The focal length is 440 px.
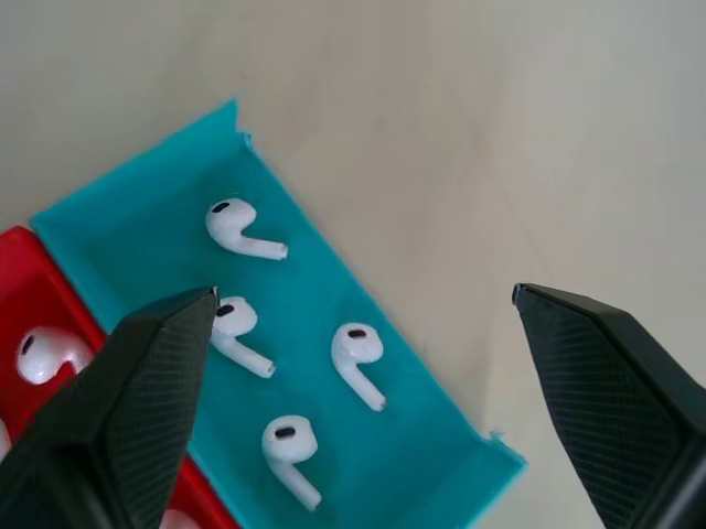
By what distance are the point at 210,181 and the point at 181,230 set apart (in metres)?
0.028

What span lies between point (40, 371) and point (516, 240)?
22.8 cm

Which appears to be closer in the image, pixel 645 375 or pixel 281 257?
pixel 645 375

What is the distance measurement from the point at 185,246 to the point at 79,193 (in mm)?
49

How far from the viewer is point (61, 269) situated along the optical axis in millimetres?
175

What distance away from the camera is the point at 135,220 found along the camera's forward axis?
0.203 meters

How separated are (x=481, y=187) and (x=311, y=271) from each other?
0.102m

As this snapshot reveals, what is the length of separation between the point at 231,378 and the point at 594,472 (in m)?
0.158

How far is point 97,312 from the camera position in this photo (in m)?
0.171

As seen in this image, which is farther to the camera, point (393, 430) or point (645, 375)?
point (393, 430)

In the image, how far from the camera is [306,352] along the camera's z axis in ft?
0.672

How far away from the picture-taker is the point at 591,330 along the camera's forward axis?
0.072 metres

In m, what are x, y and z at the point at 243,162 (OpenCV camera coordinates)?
(-0.052, -0.052, 0.218)

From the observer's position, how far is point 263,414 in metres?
0.196

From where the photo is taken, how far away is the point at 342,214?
21.9 centimetres

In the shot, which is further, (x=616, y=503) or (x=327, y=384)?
(x=327, y=384)

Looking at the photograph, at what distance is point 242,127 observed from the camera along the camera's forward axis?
221 mm

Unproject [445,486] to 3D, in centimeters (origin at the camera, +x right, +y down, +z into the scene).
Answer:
(4.5, 10.0, 19.4)

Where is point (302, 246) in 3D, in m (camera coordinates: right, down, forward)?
(-0.021, -0.009, 0.214)

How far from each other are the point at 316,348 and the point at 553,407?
5.21 inches

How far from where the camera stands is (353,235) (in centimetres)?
21.7
